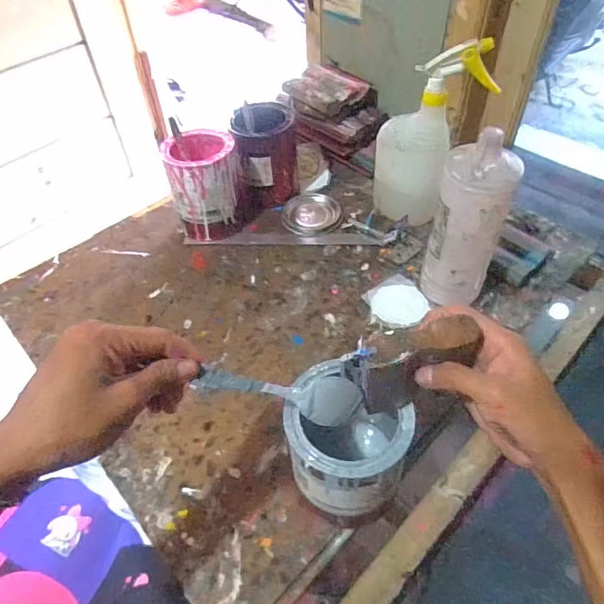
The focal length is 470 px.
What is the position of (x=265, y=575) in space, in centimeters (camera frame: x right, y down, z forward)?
(-3.4, 25.7, 44.2)

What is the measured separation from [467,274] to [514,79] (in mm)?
390

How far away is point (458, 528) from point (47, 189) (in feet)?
4.966

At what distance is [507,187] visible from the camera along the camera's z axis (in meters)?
0.505

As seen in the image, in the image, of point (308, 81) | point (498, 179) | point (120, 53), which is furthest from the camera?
point (120, 53)

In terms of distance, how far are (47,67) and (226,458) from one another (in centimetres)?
135.2

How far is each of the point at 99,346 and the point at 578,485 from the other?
315mm

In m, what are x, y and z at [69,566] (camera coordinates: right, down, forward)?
(-0.519, 0.589, 1.047)

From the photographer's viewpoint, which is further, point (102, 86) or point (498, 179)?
point (102, 86)

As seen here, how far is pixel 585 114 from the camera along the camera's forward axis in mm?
2405

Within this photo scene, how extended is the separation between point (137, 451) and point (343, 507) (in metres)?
0.253

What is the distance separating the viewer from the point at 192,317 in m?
0.659

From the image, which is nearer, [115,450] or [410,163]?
[115,450]

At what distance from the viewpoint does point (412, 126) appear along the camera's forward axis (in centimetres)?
65.9

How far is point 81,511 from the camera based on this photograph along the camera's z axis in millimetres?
1118

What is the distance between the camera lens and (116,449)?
53.0cm

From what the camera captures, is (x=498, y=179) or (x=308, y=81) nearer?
(x=498, y=179)

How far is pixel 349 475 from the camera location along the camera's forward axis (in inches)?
14.53

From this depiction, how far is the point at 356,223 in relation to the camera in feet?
2.527

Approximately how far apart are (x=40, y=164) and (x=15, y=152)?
0.072 metres

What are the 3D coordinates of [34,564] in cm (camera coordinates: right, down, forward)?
(-59.6, 58.7, 104.8)

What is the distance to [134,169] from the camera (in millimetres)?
1685

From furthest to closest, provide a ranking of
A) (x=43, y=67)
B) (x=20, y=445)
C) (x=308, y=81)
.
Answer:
(x=43, y=67)
(x=308, y=81)
(x=20, y=445)
